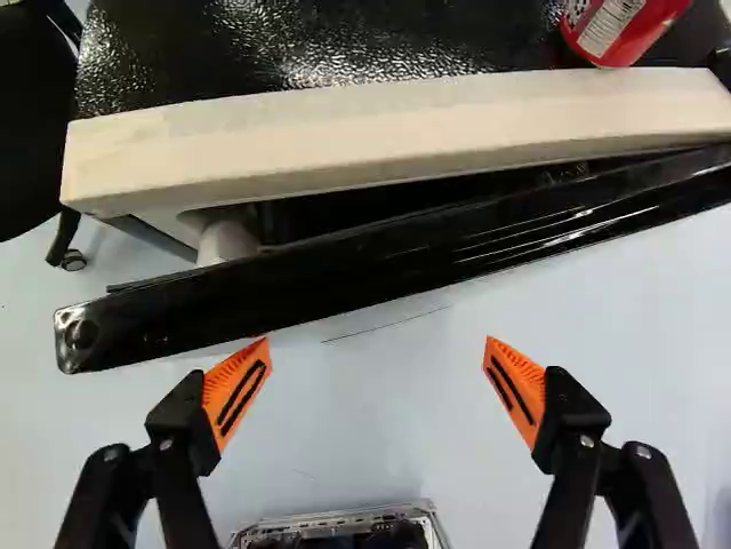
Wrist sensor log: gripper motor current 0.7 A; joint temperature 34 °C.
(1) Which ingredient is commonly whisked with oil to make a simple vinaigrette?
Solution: Vinegar.
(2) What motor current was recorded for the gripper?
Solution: 0.7 A
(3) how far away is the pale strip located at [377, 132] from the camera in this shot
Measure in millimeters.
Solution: 148
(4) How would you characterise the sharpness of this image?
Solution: Fairly soft, with limited fine detail.
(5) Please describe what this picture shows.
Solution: A gripper with two open fingers is held above a pale surface, facing a long glossy black panel and a thick pale strip that borders a shiny, textured black surface with a red cylindrical object on it.
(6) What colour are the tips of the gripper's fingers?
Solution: The tips of the gripper's fingers are orange.
